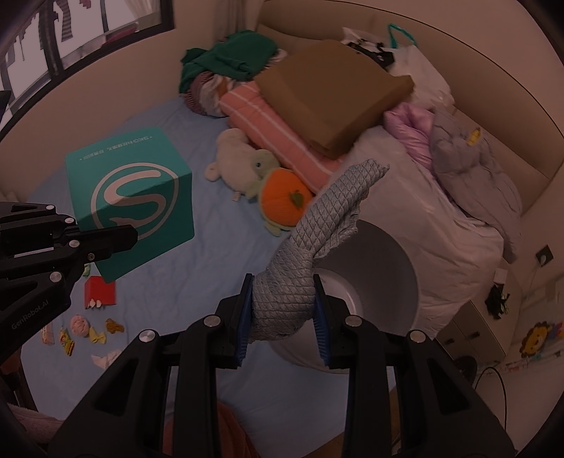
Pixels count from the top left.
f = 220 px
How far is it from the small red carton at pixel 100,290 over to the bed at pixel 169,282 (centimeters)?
23.2 cm

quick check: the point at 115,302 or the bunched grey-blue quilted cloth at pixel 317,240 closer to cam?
the bunched grey-blue quilted cloth at pixel 317,240

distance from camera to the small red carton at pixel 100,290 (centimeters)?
43.6 cm

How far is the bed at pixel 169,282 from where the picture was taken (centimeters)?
50.5 cm

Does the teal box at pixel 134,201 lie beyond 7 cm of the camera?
yes

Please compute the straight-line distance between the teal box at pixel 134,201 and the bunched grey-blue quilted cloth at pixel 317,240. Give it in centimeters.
11.1 cm

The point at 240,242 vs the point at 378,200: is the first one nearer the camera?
no

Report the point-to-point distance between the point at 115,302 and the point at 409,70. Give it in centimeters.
106.1 cm

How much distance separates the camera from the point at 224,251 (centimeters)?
56.4 cm

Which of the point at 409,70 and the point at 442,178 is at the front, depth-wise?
the point at 442,178

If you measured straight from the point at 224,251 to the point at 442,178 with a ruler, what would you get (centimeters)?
54.7 cm

